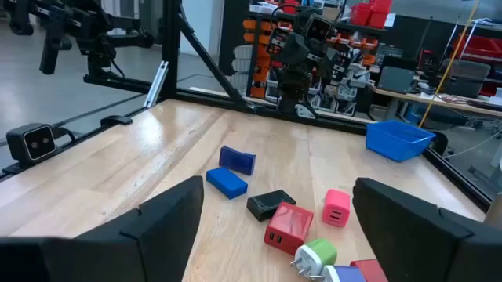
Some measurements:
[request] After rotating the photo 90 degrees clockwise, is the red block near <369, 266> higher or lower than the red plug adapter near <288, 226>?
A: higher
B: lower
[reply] B
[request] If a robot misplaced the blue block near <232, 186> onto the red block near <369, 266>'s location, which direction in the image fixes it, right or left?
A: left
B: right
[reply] A
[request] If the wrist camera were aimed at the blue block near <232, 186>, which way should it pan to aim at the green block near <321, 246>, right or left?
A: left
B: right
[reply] B
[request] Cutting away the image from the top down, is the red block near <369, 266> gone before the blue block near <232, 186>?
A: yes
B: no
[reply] B
